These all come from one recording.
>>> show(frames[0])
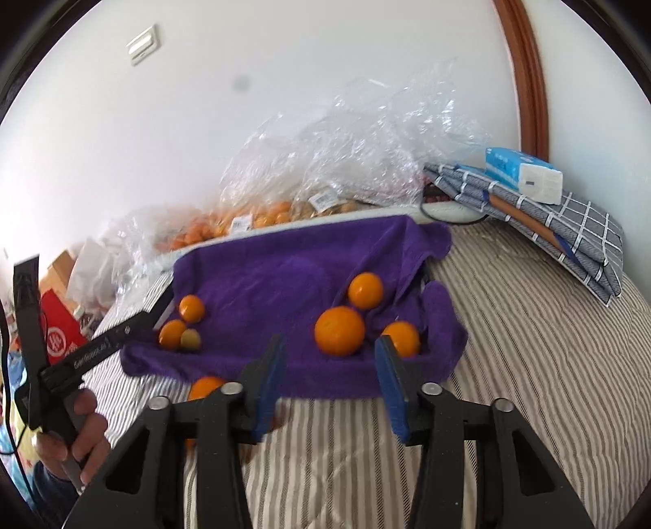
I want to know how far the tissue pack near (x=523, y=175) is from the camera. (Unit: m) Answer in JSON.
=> {"estimate_m": 0.254}
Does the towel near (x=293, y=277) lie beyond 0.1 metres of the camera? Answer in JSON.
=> {"estimate": true}
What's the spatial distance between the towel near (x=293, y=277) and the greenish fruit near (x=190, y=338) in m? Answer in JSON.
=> {"estimate_m": 0.139}
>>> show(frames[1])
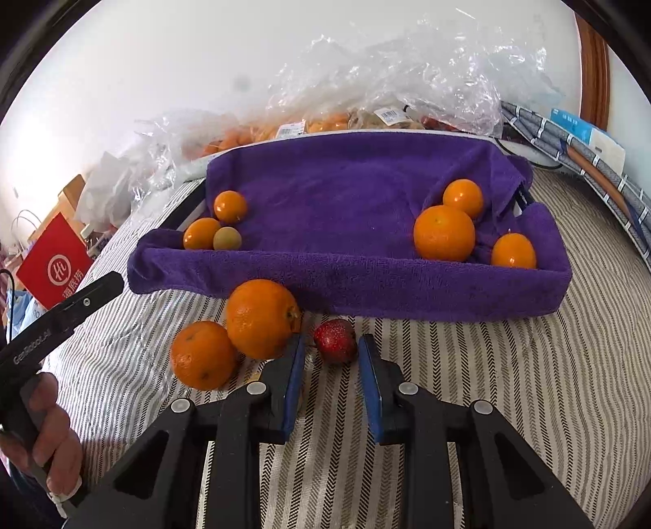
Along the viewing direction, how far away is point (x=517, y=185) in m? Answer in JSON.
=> {"estimate_m": 0.154}
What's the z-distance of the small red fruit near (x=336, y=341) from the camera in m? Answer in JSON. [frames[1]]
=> {"estimate_m": 0.118}
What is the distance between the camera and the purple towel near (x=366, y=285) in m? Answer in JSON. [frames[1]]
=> {"estimate_m": 0.127}
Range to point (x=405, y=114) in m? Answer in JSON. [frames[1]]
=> {"estimate_m": 0.298}
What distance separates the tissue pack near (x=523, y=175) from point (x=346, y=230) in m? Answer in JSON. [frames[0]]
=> {"estimate_m": 0.273}
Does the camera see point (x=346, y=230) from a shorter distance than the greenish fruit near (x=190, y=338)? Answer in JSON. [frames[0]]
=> {"estimate": false}
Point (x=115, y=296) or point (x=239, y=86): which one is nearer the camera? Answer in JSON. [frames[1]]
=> {"estimate": "point (x=115, y=296)"}
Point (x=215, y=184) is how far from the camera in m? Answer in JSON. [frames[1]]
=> {"estimate_m": 0.260}
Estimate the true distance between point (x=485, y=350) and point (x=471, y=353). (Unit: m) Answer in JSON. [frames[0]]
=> {"estimate_m": 0.013}
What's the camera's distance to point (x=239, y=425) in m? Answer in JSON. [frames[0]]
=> {"estimate_m": 0.062}
